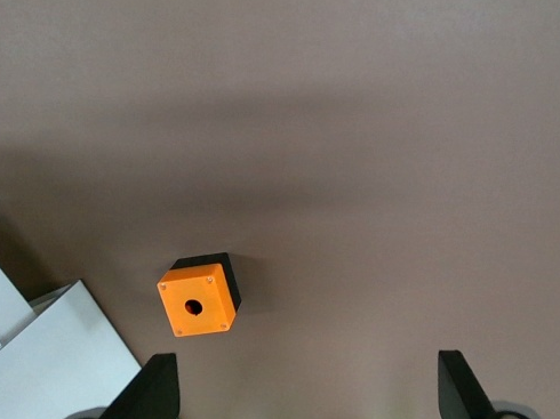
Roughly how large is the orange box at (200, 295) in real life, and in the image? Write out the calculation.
True size ≈ 9.2 cm
Edge pixels: (162, 301), (238, 290)
Size in pixels = √((238 - 162)² + (301 - 290)²) = 77 px
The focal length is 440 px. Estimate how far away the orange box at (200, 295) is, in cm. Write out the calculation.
Distance = focal length · true size / size in pixels = 440 · 9.2 / 77 = 52.6 cm
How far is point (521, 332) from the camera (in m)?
0.594
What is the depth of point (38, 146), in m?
0.538
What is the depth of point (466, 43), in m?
0.477
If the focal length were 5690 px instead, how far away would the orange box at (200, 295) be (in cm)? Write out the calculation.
Distance = focal length · true size / size in pixels = 5690 · 9.2 / 77 = 679.8 cm
